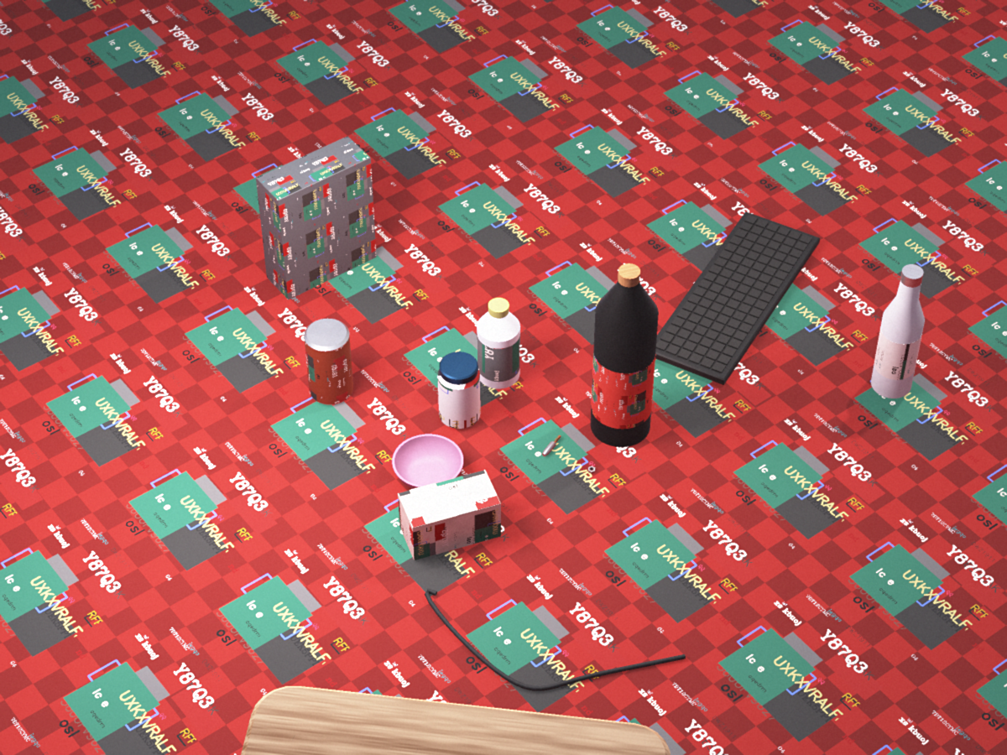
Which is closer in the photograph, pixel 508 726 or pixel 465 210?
pixel 508 726

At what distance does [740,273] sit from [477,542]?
0.667 metres

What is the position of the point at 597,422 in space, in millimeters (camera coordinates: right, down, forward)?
(137, 65, 3085)

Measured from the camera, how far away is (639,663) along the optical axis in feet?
9.267

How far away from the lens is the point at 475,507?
2925mm

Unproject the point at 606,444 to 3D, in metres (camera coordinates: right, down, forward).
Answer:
(0.149, 0.097, 3.102)

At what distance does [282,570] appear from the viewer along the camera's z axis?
2942 mm

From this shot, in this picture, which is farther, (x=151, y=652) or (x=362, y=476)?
(x=362, y=476)

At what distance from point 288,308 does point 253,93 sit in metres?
0.534

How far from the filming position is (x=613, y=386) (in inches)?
118.48

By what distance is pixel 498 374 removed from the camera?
315.6 centimetres

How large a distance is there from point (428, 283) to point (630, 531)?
0.582 metres

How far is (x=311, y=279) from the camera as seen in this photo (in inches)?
130.43

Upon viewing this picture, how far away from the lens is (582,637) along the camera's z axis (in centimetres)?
286.2

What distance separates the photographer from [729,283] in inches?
130.30

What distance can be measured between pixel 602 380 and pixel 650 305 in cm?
14.3

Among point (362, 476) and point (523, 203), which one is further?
point (523, 203)

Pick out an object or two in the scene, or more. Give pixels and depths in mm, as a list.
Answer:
- box [450, 514]: 2916 mm
- can [328, 361]: 3084 mm
